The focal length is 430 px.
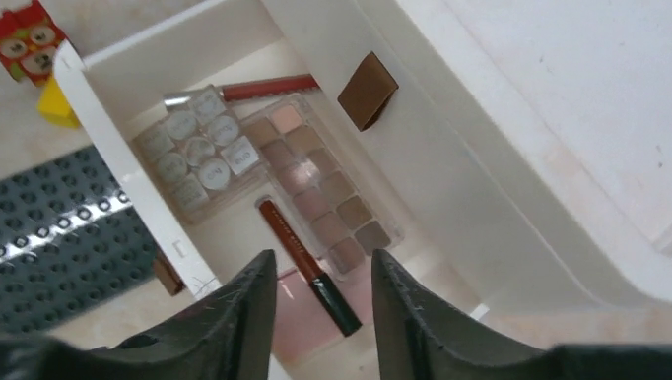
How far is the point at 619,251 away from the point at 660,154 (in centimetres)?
5.4

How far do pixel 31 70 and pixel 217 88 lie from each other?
0.183 meters

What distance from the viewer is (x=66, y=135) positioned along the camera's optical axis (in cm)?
36.5

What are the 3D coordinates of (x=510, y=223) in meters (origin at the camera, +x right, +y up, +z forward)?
(0.071, -0.014, 0.171)

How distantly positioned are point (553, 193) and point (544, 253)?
31 mm

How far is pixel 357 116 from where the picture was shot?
209 millimetres

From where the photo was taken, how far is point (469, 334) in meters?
0.078

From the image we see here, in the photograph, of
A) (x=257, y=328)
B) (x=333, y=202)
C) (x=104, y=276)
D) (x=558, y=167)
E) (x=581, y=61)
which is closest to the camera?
(x=257, y=328)

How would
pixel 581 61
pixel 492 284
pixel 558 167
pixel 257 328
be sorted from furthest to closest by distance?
1. pixel 492 284
2. pixel 581 61
3. pixel 558 167
4. pixel 257 328

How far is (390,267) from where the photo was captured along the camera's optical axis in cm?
12.3

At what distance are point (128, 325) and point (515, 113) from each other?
0.316 meters

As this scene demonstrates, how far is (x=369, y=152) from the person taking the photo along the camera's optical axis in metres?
0.239

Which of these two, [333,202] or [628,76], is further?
[333,202]

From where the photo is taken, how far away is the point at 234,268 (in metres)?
0.276

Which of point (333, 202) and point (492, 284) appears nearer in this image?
point (492, 284)

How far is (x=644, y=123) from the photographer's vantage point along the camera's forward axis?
0.168 m

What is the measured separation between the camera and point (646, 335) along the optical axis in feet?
1.328

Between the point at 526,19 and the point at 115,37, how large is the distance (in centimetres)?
37.3

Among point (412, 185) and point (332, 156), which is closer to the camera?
point (412, 185)

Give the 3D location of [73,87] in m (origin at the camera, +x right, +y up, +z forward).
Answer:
(-0.140, 0.055, 0.227)

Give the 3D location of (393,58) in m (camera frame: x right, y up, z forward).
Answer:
(0.024, 0.055, 0.178)

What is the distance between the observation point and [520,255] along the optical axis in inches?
6.95

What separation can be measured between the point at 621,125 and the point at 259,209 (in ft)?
0.663
